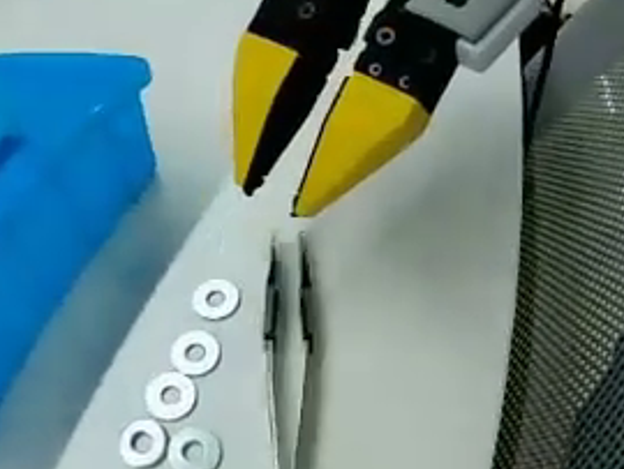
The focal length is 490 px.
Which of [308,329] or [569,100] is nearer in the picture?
[308,329]

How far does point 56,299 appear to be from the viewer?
15.2 centimetres

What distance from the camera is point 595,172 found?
8.05 inches

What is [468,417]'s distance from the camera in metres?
0.14

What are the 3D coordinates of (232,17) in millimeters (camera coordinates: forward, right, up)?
(308, -52, 150)

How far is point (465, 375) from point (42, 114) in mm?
212

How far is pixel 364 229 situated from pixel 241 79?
0.241 feet

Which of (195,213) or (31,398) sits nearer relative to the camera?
(31,398)

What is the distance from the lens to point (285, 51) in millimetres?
135

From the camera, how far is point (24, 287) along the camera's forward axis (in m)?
0.13

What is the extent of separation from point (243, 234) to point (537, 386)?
127 mm

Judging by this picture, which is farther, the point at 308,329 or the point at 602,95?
the point at 602,95

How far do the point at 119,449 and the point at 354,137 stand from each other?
0.11 meters

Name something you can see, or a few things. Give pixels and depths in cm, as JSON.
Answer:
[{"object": "tweezers", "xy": [273, 313], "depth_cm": 15.6}, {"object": "washers", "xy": [181, 391], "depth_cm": 13.9}]

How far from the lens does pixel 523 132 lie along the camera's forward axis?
0.771 ft

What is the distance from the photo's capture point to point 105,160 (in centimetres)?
16.0

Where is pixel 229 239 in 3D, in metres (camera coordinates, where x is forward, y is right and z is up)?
(0.180, -0.030, -0.002)

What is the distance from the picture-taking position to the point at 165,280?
6.57 inches
